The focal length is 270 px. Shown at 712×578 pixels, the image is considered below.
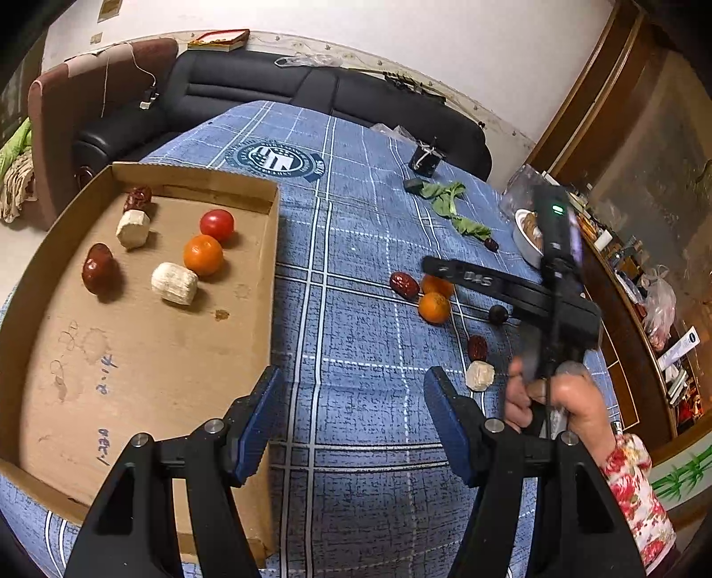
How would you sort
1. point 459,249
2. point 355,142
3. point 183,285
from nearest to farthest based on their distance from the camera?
point 183,285
point 459,249
point 355,142

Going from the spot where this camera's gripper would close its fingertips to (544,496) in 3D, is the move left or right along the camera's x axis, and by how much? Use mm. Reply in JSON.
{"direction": "right", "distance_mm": 54}

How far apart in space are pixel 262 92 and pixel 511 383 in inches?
57.27

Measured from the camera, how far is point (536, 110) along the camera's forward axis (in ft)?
3.574

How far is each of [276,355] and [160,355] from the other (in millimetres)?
84

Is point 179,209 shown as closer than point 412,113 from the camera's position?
Yes

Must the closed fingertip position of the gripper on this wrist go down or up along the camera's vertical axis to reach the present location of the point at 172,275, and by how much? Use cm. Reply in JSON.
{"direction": "up", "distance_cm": 5.1}

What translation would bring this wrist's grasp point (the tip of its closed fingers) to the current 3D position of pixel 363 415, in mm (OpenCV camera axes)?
(7, 48, 53)

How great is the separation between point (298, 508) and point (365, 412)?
8.4 cm

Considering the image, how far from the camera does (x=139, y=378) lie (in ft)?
0.425

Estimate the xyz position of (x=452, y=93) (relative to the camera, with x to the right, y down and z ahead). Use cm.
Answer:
(54.3, -114.4, 112.6)

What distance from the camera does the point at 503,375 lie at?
25.6 centimetres

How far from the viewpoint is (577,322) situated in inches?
4.99

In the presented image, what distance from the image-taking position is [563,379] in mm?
142

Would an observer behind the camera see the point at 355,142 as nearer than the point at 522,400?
No

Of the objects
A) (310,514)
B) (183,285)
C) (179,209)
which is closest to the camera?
(310,514)

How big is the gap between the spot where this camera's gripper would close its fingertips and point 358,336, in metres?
0.094

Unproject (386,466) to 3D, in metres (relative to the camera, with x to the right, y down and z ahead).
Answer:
(0.022, 0.115, 0.162)

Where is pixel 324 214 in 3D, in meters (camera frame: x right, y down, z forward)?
(-0.034, -0.097, 0.300)

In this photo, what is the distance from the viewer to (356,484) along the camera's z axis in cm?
14.8

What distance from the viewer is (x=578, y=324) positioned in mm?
126

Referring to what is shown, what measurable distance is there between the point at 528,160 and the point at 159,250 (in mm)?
1645

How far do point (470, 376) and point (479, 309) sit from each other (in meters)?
0.110

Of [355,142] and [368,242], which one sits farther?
[355,142]

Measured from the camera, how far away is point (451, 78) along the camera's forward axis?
1066 millimetres

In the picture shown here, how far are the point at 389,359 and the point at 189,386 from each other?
15.4 centimetres

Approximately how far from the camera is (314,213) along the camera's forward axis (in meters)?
0.297
